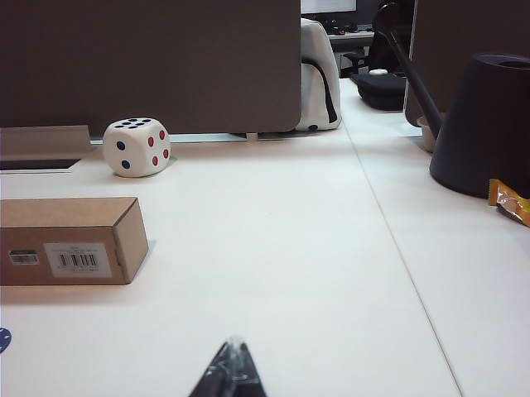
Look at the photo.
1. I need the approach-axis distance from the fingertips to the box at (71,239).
9 in
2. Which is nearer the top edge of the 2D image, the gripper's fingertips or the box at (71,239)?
The box at (71,239)
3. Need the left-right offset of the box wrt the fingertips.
Left 7 in
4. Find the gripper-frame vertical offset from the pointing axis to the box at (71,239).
Down 5 in
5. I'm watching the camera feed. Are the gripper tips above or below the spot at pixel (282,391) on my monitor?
Above
